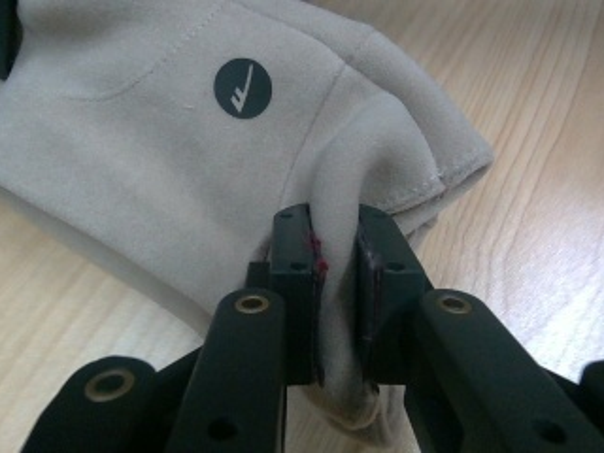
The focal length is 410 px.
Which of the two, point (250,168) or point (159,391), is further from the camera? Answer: point (250,168)
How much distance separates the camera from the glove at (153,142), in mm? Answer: 108mm
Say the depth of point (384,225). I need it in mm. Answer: 92mm
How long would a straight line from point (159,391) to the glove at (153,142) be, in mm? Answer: 70mm
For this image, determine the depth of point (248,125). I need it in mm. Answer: 104mm
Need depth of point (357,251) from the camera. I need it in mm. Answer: 91mm
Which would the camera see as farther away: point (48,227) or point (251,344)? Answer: point (48,227)
